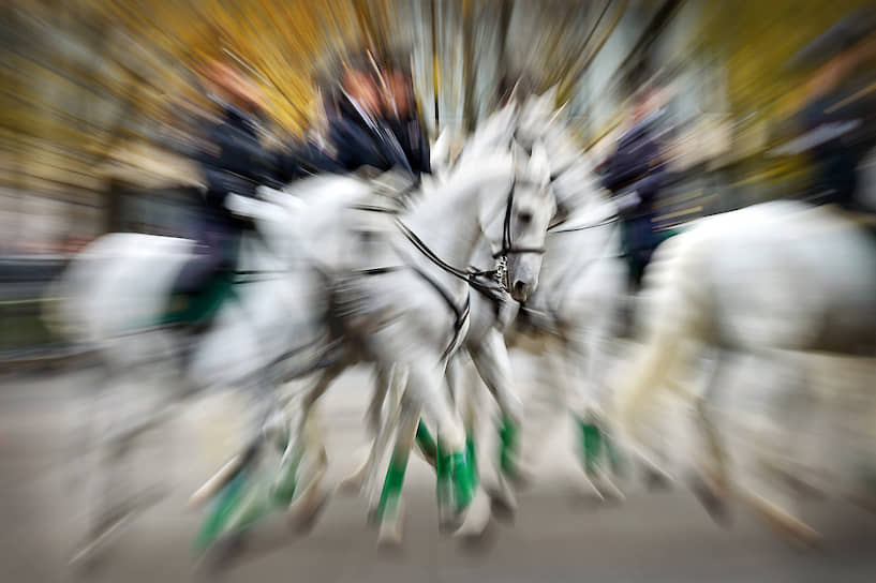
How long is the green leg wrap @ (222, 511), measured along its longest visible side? 0.40 m
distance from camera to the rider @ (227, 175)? 2.45 m
